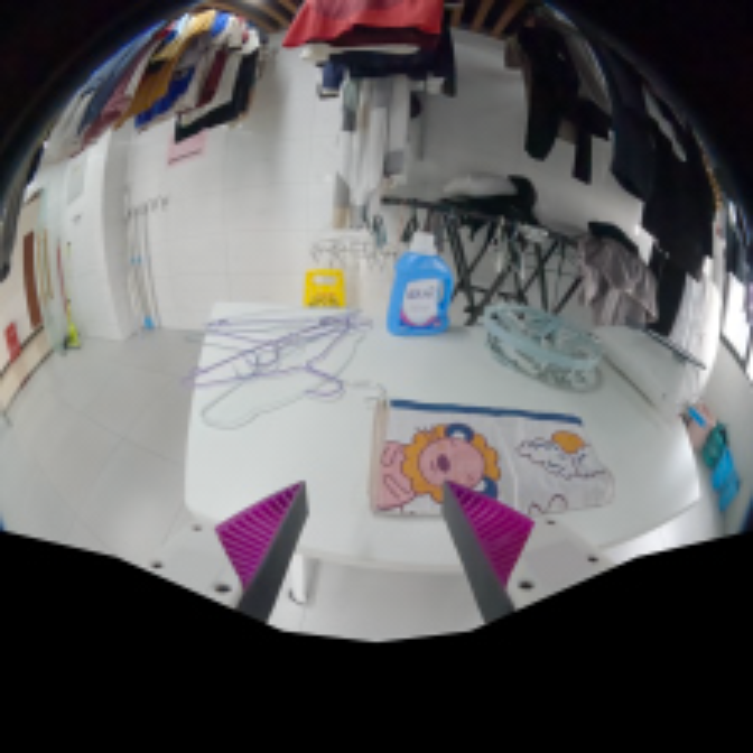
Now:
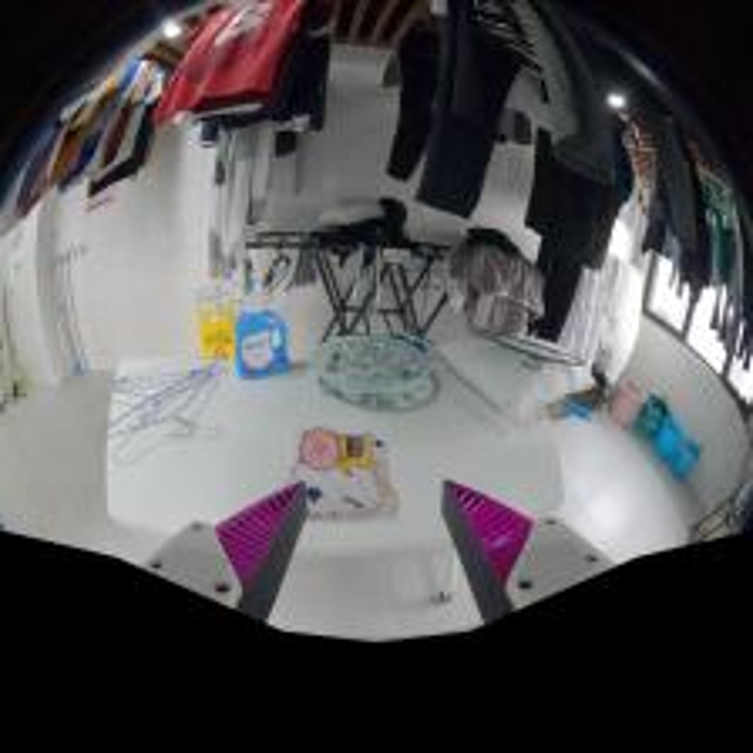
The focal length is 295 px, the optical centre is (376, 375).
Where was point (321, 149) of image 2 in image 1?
[443, 121]
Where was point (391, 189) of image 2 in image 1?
[519, 169]
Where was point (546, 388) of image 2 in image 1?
[688, 386]
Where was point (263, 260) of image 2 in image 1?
[394, 218]
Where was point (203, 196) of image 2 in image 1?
[313, 154]
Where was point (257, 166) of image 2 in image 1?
[393, 118]
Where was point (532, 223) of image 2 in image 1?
[647, 225]
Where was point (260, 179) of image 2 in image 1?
[398, 131]
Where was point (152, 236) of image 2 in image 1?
[251, 191]
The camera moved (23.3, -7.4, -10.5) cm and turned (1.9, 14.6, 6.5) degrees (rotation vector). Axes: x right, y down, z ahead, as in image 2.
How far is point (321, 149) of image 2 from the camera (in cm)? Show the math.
Match in image 1: (443, 121)
Lens distortion: too large to triangulate
Estimated depth ≈ 131.0 cm
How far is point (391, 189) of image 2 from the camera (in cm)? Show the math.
Match in image 1: (519, 169)
Lens distortion: too large to triangulate
Estimated depth ≈ 154.2 cm
